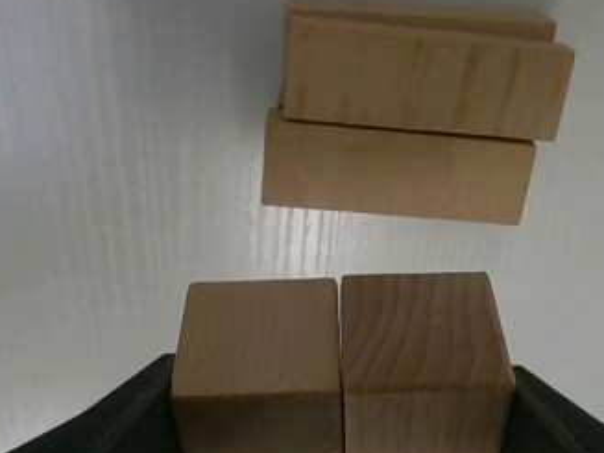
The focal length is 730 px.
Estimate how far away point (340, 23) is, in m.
0.187
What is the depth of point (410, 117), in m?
0.195
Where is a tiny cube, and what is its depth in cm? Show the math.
Location: (253, 389)
Opposite edges: (172, 387), (338, 382)
Apparent size = sqrt((338 - 172)**2 + (387 - 382)**2) = 166 px
True size ~ 2.9 cm
Distance from the camera = focal length * true size / apparent size = 730 * 2.9 / 166 = 12.8 cm
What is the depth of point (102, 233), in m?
0.238
